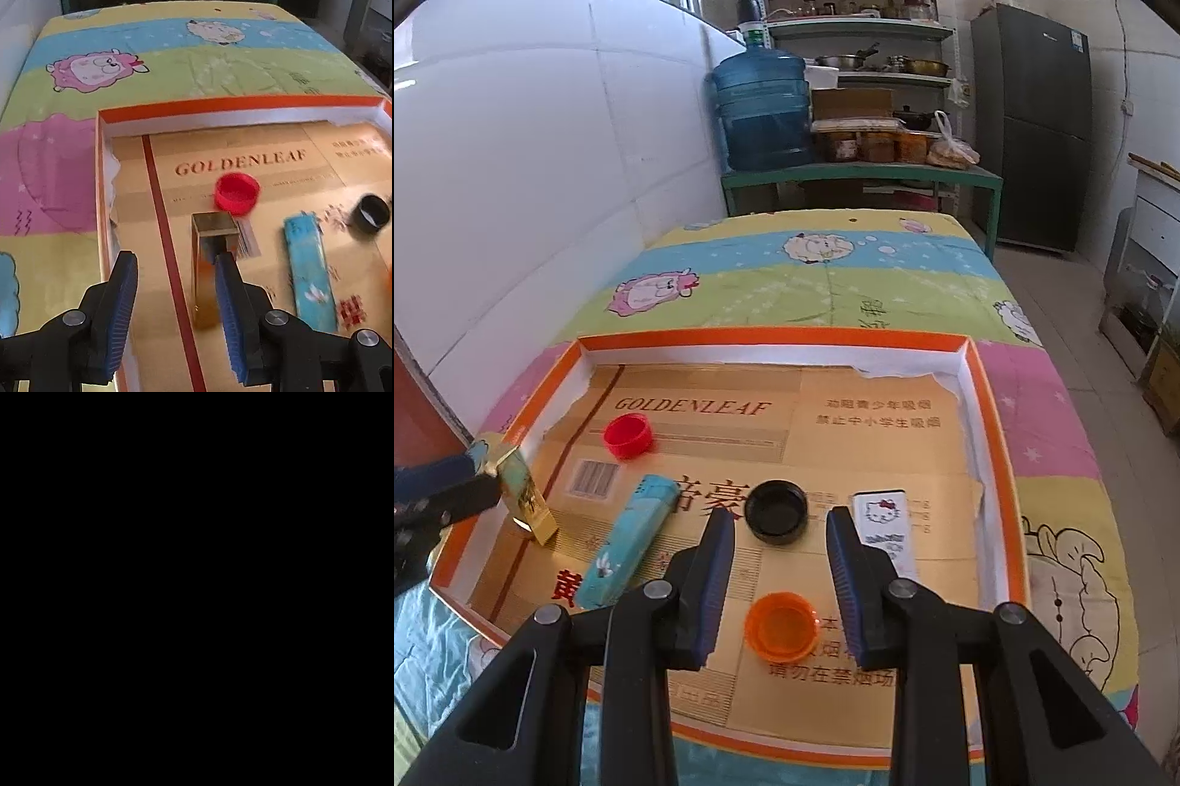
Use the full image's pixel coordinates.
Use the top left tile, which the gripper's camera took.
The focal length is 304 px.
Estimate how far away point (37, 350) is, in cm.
6.1
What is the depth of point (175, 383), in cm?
13.4
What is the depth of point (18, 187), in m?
0.22
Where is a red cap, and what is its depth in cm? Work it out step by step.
Pixel: (235, 190)
Edges: (215, 183), (256, 204)
Size in the image = sqrt((256 - 215)^2 + (204 - 183)^2) = 46 px
Actual size: about 3.1 cm
Depth = focal length * actual size / size in the image = 304 * 3.1 / 46 = 20.5 cm
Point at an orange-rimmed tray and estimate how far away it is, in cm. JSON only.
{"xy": [233, 102], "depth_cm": 24.7}
